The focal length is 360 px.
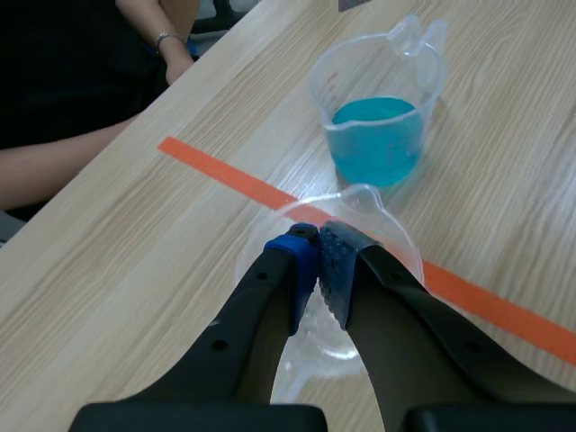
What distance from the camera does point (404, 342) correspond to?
7.4cm

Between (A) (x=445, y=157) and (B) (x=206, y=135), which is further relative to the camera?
(B) (x=206, y=135)

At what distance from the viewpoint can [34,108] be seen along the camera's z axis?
491mm

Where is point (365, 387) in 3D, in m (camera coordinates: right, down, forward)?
(0.048, 0.106, 0.226)

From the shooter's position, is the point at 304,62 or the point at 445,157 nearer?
the point at 445,157

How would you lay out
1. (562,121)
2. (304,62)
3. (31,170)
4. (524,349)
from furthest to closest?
1. (31,170)
2. (304,62)
3. (562,121)
4. (524,349)

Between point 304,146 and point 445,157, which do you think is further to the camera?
point 304,146

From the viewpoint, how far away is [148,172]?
367mm

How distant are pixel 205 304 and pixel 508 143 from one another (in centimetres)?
28.3

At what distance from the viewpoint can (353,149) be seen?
0.265 metres

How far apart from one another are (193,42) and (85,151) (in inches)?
60.76

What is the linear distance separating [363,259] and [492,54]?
0.365 meters

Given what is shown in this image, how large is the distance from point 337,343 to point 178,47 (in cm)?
61.9

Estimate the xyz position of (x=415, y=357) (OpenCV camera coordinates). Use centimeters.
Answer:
(2.5, 2.7, 7.1)

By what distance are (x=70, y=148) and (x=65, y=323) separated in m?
0.316

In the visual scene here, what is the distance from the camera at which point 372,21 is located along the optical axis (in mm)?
418

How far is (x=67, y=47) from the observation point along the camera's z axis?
50.4cm

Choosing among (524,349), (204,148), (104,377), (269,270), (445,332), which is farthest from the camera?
(204,148)

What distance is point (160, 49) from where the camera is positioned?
64.8 centimetres

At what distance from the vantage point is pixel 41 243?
0.348 meters

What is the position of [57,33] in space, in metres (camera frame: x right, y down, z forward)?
(-0.330, -0.268, 0.495)

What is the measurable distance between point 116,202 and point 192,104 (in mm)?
143

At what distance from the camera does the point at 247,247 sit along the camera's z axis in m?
0.297
